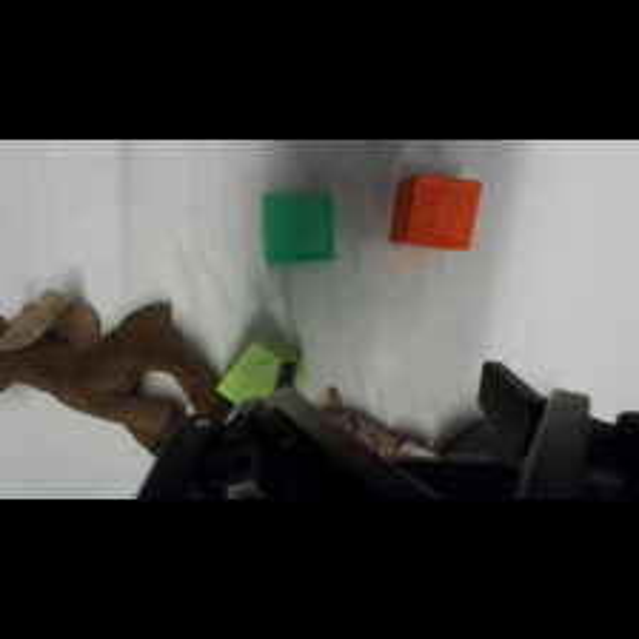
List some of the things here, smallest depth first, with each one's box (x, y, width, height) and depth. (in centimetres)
1. green block: [262, 191, 75, 74]; 27.3 cm
2. red block: [391, 174, 91, 77]; 27.7 cm
3. brown stuffed animal: [0, 291, 231, 163]; 29.3 cm
4. lime green block: [217, 337, 88, 68]; 29.6 cm
5. brown stuffed animal: [325, 388, 83, 71]; 36.2 cm

